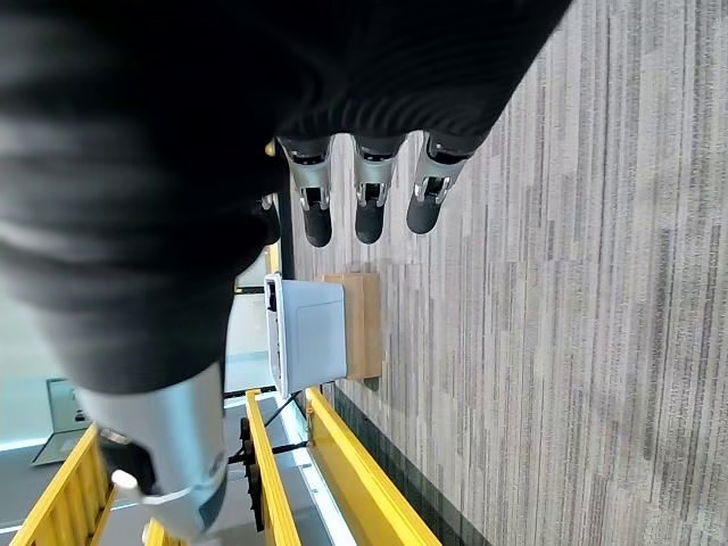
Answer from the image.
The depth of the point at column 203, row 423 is 2.7 inches.
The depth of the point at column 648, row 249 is 19.3 inches.
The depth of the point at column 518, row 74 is 2.8 inches.
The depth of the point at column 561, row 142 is 23.0 inches.
